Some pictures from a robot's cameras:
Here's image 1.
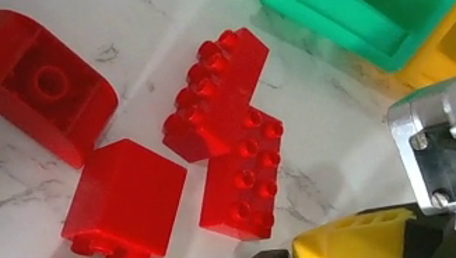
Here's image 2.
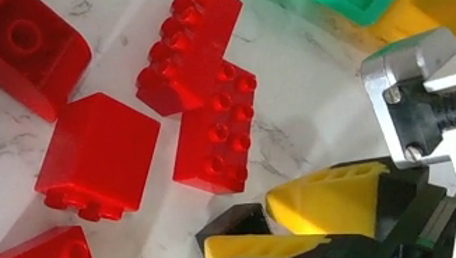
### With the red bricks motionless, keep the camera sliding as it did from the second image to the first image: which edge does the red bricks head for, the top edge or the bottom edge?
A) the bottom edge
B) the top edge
A)

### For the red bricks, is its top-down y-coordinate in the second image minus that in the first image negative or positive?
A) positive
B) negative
B)

